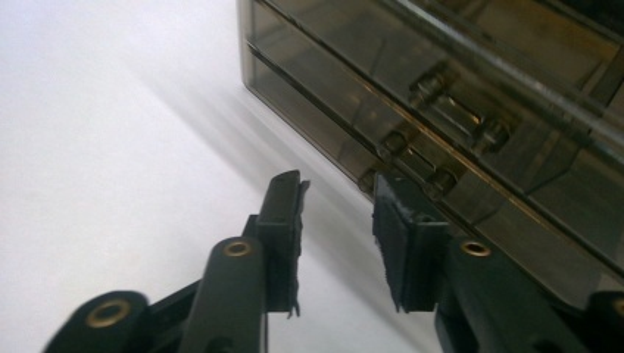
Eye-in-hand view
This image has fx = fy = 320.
> depth of the surface at [386, 65]
I need it in cm. A rough figure will do.
I'd say 12cm.
> So how far is the smoked drawer box at [456, 125] from the white table at [96, 147] (cm)? A rough figure will do.
18cm or so.
> Estimate, in the real 3D scene, the distance from the surface at [41, 330] to the surface at [436, 62]. I need it in cm. A rough figure will do.
I get 19cm.
> distance camera the surface at [41, 330]
I need it in cm. A rough figure will do.
13cm, roughly.
> How far is the smoked drawer box at [456, 125] from me, looking through this camera (cm)? A rough figure will do.
Roughly 10cm.
> Would you say the white table at [96, 147] sits under 8cm away from the camera? Reply YES or NO.
NO.
> Distance of the surface at [436, 62] from the lens (cm)? A rough figure will do.
10cm.
> Does the surface at [483, 269] fall at a range of less than 8cm from the camera? Reply YES or NO.
YES.
